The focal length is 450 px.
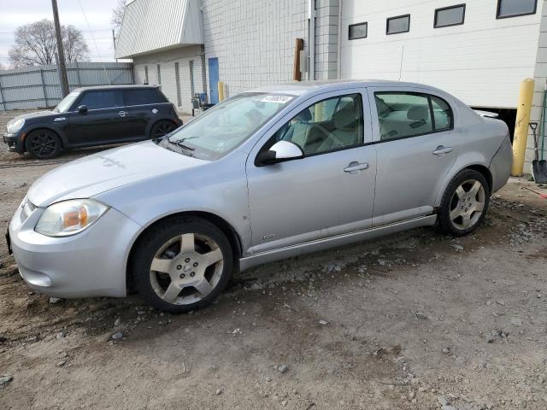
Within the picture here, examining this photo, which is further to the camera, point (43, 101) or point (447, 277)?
point (43, 101)

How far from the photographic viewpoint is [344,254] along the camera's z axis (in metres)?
4.34

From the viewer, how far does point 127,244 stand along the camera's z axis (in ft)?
9.70

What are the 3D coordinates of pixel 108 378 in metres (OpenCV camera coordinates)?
(-0.98, 1.03, 2.66)

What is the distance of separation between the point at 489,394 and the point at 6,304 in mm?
3434

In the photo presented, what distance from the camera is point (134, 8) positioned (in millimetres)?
24297

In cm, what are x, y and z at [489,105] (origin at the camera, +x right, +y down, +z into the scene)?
(370, -171, 768)

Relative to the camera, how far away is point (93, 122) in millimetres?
10195

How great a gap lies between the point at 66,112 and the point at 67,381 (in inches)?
345

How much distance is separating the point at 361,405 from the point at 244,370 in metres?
0.72

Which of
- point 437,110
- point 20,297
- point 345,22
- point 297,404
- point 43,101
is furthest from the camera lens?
point 43,101

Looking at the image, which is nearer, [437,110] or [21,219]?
[21,219]

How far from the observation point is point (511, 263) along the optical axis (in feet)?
13.6

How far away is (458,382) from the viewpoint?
259cm

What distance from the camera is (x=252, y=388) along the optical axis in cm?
258

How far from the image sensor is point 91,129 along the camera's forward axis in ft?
33.6

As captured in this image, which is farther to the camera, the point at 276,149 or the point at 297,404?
the point at 276,149

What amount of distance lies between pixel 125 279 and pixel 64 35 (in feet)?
230

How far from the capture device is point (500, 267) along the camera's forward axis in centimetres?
405

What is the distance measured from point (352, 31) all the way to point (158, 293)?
8.70 metres

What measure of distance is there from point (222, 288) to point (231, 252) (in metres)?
0.29

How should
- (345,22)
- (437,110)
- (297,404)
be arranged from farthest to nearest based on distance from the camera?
(345,22) → (437,110) → (297,404)

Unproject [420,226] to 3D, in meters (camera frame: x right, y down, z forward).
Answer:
(1.44, 0.21, 4.42)
